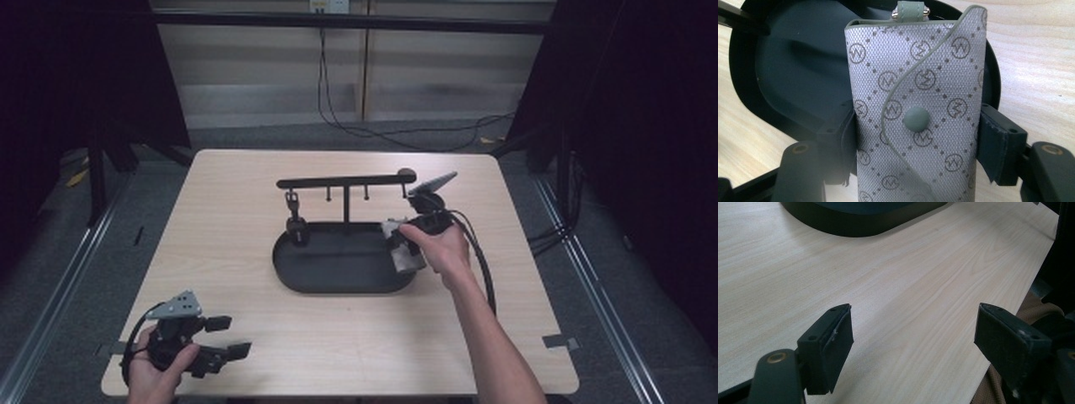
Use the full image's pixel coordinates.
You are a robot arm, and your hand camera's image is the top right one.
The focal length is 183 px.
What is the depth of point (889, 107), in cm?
7.7
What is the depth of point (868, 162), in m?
0.084
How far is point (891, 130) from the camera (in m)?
0.079
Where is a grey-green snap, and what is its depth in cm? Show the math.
Position in the image: (917, 118)
Endpoints: (910, 130), (924, 109)
Span in the image = √((924 − 910)² + (130 − 109)²) = 25 px
Real span ≈ 1.1 cm
Distance = focal length × real span ÷ span in the image = 183 × 1.1 ÷ 25 = 8.1 cm
